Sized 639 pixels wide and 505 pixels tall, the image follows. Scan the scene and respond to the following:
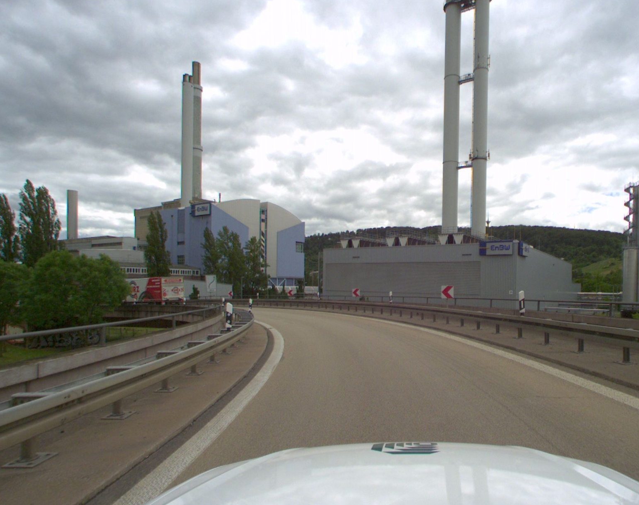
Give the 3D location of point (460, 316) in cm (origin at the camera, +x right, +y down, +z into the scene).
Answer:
(497, 220, 1348)

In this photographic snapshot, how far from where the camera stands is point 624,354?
20.1 feet

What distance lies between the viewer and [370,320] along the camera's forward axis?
789 inches

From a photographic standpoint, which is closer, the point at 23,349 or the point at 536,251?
the point at 23,349

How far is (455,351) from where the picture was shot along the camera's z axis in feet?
29.7

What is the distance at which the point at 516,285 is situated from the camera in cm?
5347

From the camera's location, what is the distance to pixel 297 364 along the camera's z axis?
8.95 metres

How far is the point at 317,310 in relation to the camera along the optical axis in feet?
103

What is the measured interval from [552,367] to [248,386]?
17.4 feet

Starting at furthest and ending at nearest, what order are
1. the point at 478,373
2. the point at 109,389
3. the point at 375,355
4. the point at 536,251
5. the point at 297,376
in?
the point at 536,251, the point at 375,355, the point at 297,376, the point at 478,373, the point at 109,389

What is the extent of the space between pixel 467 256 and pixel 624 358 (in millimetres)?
55382

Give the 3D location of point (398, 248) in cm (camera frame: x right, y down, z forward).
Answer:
(1342, -70, 6698)

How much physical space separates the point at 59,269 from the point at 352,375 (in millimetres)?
36973

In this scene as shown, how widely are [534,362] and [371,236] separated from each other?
66088mm

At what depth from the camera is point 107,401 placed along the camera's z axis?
181 inches

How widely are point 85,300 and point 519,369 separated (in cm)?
3843

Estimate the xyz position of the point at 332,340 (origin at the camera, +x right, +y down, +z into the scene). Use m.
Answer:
(0.49, 2.81, 13.00)

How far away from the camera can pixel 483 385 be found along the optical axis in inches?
222

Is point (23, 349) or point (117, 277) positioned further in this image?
point (23, 349)

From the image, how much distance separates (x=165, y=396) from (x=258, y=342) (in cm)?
720

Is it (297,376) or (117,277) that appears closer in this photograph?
(297,376)

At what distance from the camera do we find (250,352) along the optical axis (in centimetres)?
1074

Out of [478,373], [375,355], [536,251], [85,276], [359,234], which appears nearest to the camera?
[478,373]
